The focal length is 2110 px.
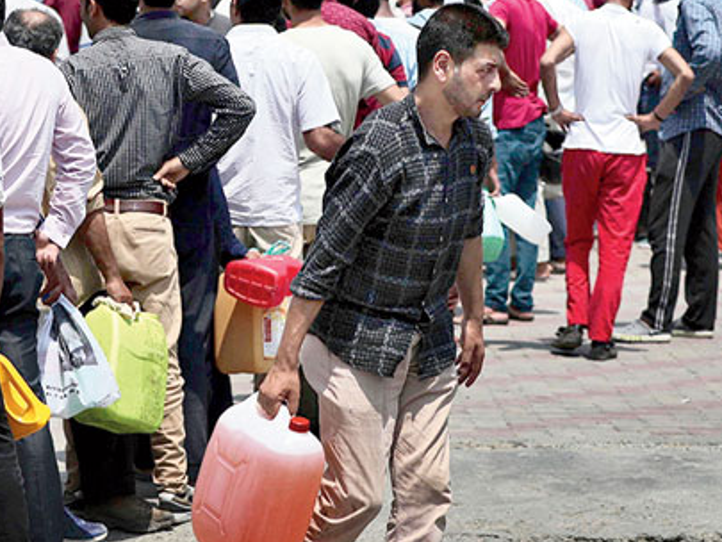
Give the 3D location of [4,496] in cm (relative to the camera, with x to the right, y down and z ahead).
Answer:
(-109, 69, 644)

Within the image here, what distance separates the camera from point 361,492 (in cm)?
558

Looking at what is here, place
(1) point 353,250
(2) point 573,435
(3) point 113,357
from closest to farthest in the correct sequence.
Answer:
(1) point 353,250
(3) point 113,357
(2) point 573,435

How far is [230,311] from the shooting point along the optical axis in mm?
7991

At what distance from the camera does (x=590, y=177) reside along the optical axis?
431 inches

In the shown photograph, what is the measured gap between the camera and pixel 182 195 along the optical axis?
7.78 meters

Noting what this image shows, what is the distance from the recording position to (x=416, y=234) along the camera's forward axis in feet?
18.4

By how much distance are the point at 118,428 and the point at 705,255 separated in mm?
5217

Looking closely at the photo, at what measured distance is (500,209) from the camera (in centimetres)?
1086

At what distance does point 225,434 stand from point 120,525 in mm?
2182

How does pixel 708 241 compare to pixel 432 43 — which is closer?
pixel 432 43

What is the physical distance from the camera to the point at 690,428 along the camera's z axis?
9385 millimetres

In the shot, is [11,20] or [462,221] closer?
[462,221]

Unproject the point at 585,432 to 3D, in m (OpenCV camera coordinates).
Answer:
(0.99, 0.71, 9.27)

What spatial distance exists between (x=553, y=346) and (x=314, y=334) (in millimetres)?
5794

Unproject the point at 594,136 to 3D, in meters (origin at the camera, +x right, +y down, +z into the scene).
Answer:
(1.21, -0.70, 10.92)

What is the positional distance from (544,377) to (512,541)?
10.8ft

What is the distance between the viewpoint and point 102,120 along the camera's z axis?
24.5 feet

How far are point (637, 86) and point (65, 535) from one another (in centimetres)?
478

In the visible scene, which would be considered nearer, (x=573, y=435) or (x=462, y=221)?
(x=462, y=221)

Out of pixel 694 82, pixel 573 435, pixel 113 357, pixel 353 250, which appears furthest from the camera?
pixel 694 82

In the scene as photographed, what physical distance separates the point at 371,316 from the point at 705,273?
6.29m

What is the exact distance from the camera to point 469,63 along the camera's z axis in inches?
220
